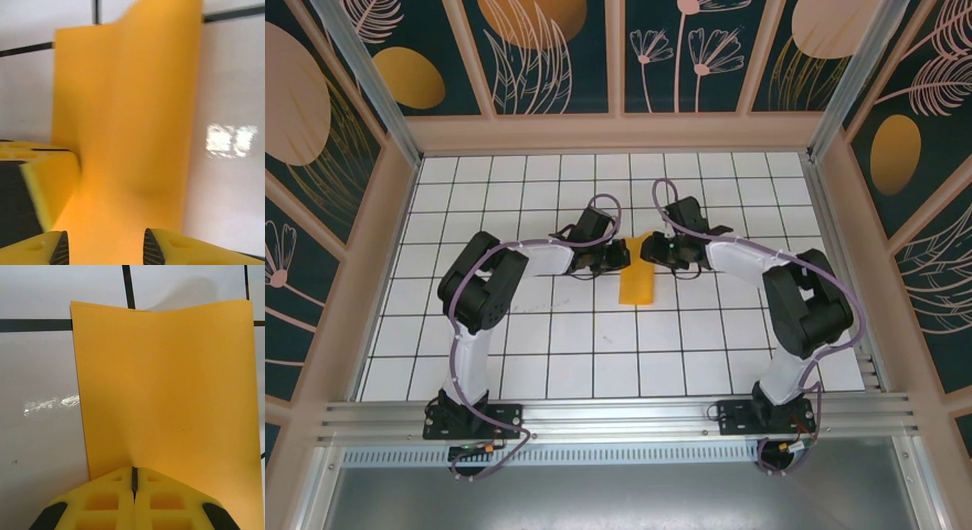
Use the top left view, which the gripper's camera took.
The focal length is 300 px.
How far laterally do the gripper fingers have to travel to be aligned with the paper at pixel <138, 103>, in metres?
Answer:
Something like 0.014m to the right.
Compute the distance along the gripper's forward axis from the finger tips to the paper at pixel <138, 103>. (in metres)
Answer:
Estimated 0.049m.
